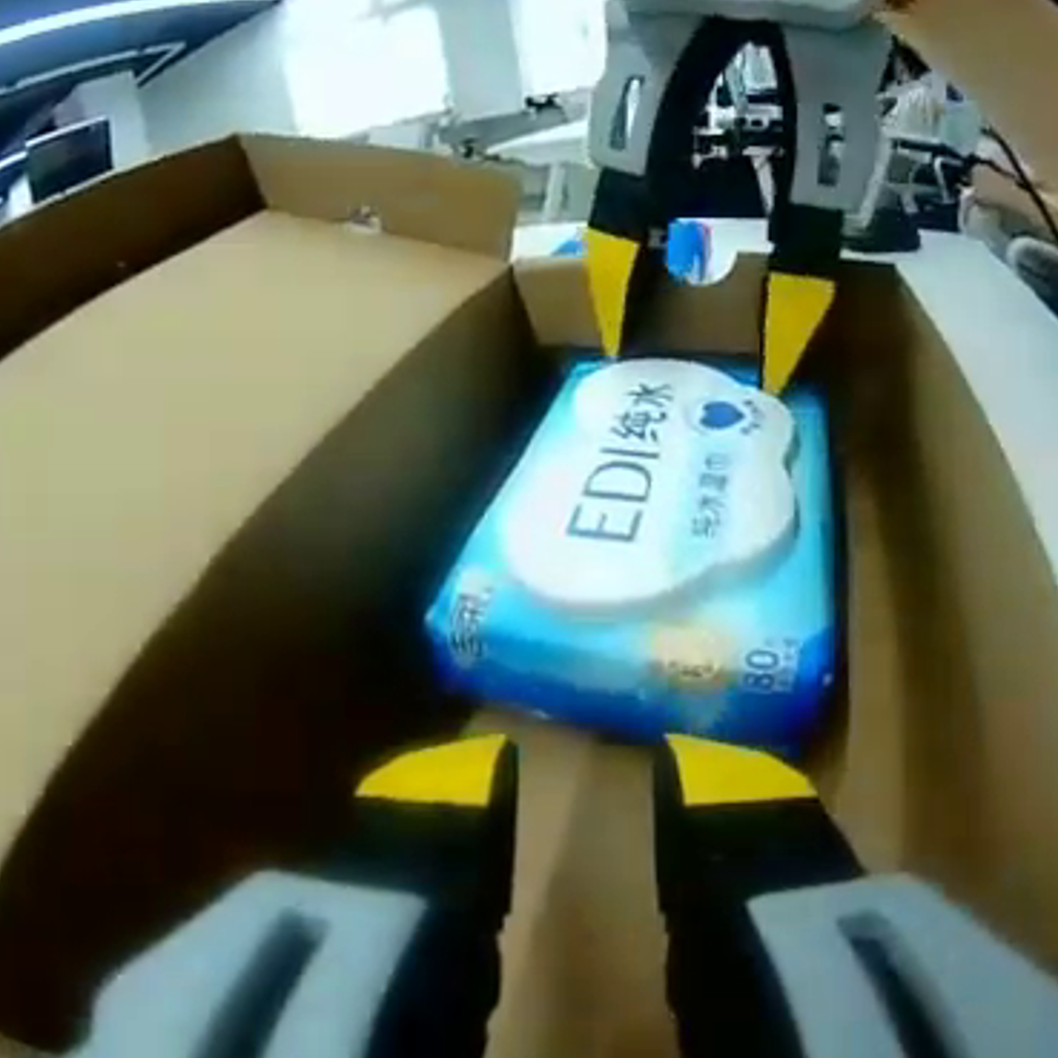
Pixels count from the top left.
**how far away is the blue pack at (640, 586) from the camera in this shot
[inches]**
5.5 inches

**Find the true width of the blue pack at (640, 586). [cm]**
9.5 centimetres

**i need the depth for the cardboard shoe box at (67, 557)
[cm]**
9.6 centimetres

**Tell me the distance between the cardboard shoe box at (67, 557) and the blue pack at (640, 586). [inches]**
5.3 inches

